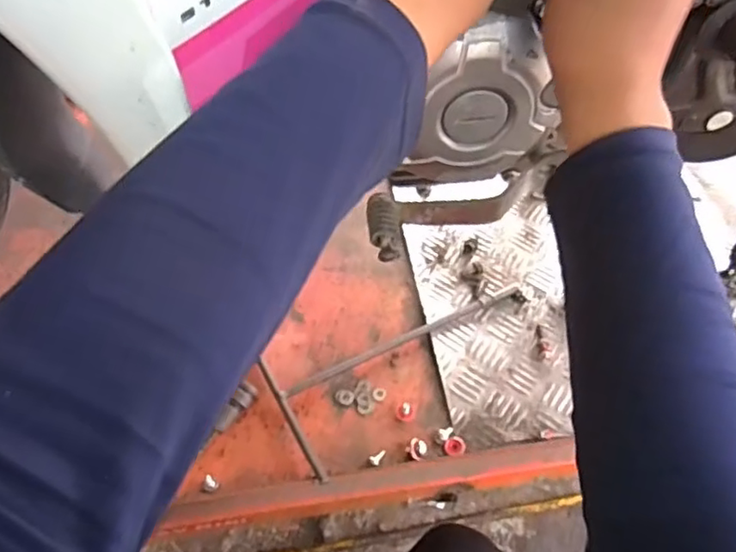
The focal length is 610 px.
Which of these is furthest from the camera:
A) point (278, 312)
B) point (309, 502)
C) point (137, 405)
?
point (309, 502)

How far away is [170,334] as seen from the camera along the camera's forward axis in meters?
0.19

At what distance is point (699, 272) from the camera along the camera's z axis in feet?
0.91

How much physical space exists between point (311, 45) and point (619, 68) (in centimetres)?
15.1

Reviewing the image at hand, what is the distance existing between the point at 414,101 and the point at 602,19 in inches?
3.93

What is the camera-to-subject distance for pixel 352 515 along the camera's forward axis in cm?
92.9

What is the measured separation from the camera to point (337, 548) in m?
0.91

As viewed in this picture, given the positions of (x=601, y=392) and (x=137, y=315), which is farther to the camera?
(x=601, y=392)

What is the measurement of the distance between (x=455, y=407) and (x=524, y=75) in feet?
1.13

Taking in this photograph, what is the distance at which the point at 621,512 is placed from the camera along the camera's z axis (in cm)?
28.6

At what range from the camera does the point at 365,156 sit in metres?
0.25

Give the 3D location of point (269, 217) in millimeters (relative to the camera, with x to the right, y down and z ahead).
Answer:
(-35, -20, 213)

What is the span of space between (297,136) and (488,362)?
1.498ft

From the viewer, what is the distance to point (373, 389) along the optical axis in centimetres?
61.1

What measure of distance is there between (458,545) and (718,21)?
546 mm

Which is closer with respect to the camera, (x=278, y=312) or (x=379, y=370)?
(x=278, y=312)

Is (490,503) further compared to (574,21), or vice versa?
(490,503)

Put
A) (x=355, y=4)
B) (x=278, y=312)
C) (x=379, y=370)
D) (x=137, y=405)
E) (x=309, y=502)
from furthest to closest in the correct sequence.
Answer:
(x=309, y=502) → (x=379, y=370) → (x=355, y=4) → (x=278, y=312) → (x=137, y=405)

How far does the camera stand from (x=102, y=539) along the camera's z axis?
6.90 inches

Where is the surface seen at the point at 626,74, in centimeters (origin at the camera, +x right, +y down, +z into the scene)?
(12.5, -9.7, 29.3)

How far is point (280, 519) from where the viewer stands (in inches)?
36.80

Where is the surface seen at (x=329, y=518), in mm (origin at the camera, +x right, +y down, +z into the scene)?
(-59, 373, 931)

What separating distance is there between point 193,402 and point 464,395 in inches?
17.60
